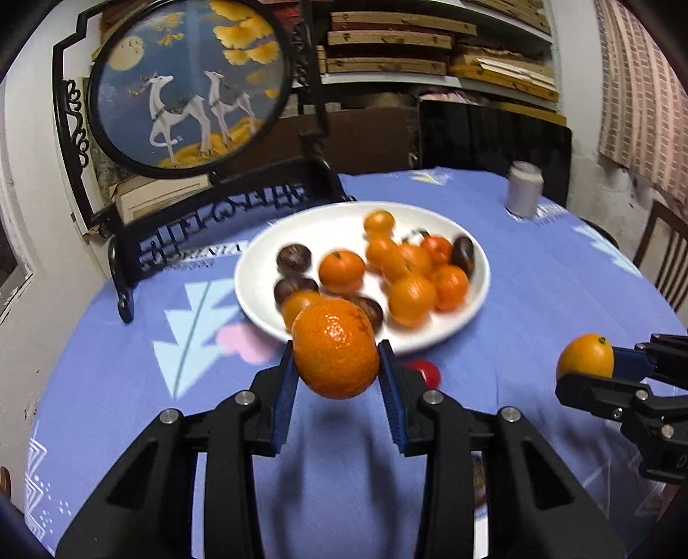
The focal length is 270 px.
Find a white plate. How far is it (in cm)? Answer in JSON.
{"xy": [335, 225], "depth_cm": 35.0}
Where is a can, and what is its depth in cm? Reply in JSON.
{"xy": [526, 183], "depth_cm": 33.8}
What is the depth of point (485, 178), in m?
0.532
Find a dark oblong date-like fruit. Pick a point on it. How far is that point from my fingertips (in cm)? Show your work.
Where the fingertips would meet: at (340, 349), depth ≈ 13.1 cm
Dark oblong date-like fruit: at (292, 257), depth ≈ 27.6 cm
Ahead = object depth - fingertip depth = 27.6 - 13.1 = 14.5 cm
Right of the fingertips ≈ -5.1 cm
Down from the fingertips ≈ -5.9 cm
Distance = sqrt(ahead^2 + right^2 + down^2) = sqrt(14.5^2 + (-5.1)^2 + (-5.9)^2) = 16.5 cm
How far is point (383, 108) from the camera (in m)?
0.928
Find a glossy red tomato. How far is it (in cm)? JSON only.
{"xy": [428, 367], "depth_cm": 16.2}
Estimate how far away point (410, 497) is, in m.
0.113
